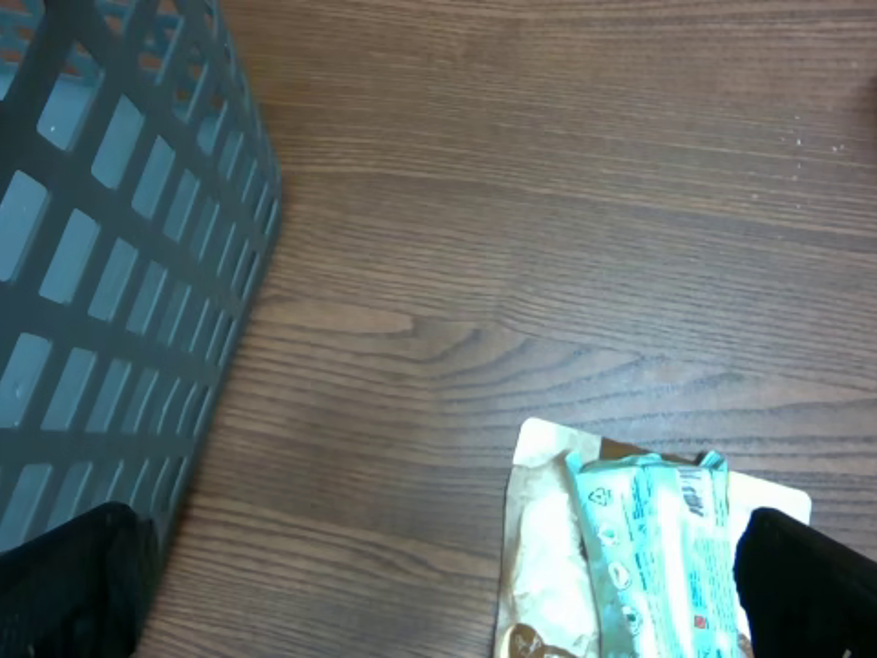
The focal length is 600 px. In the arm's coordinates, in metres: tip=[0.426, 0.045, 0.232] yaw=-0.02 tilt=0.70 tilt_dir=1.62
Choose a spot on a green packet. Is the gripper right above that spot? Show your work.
Green packet: pixel (653, 501)
Spot straight below the gripper: (453, 496)
Error right in the image ~ 0.097 m
Error up in the image ~ -0.001 m
Image right, in the arm's axes = (cos(yaw), sin(yaw)) = (cos(-0.02), sin(-0.02)) = (1.000, -0.020)
Image up, in the arm's axes = (-sin(yaw), cos(yaw)) = (0.020, 1.000)
Move = error right * image right + error up * image up = 0.097 * (1.000, -0.020) + (-0.001) * (0.020, 1.000) = (0.097, -0.003) m
Target = tip + move = (0.426, 0.045) + (0.097, -0.003) = (0.523, 0.042) m
Distance to move = sqrt(0.097**2 + (-0.003)**2) = 0.097 m
Lined up (within 0.02 m)? 0.097 >= 0.02, so no
